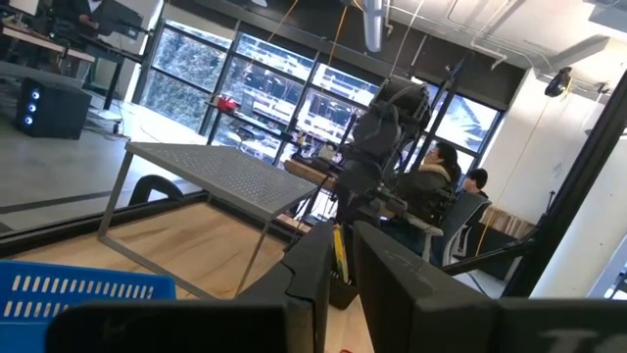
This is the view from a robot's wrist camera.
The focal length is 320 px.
Quick one: fingertip distance to the blue basket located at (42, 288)?
1. 9.5cm
2. 63.0cm
3. 17.8cm
4. 33.5cm
4
